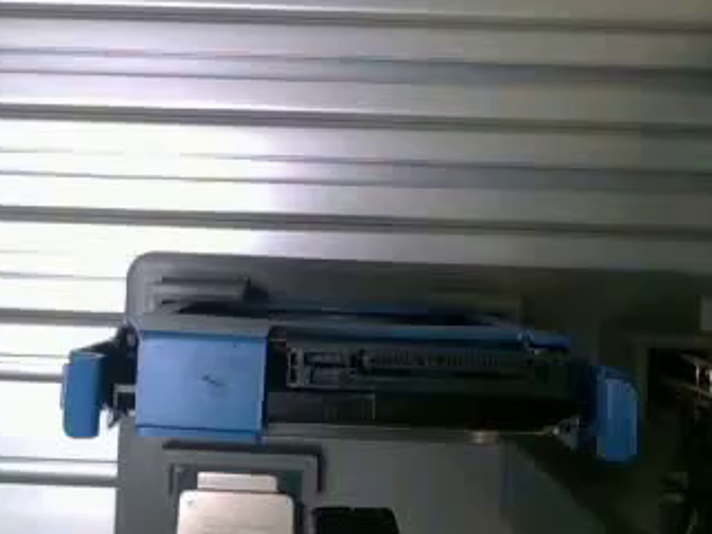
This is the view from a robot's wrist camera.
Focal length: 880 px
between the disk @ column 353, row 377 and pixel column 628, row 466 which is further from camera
pixel column 628, row 466
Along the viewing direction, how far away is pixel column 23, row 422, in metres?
~0.331 m
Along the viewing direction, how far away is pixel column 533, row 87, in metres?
~0.338 m
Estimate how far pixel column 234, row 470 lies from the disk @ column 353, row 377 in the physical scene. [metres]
~0.149 m
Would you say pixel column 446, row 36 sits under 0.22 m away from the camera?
no
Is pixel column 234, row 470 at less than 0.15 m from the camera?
no
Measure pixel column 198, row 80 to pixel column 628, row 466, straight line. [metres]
~0.214 m
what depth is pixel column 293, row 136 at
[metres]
~0.333 m
